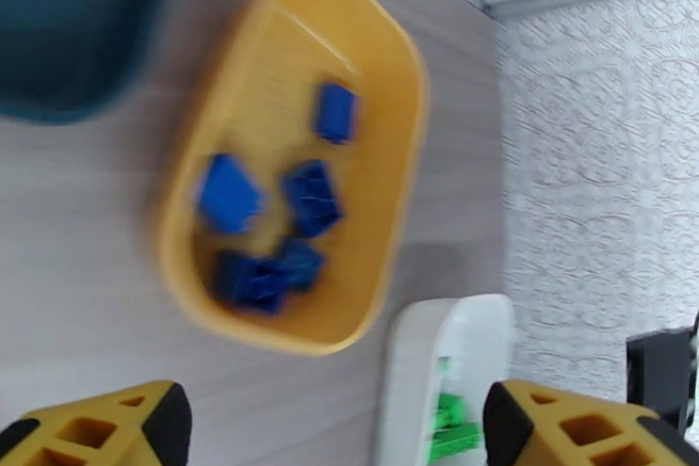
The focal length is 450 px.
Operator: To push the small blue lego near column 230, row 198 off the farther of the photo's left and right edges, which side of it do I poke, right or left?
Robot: Left.
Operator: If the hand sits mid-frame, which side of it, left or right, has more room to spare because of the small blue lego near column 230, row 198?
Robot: Right.
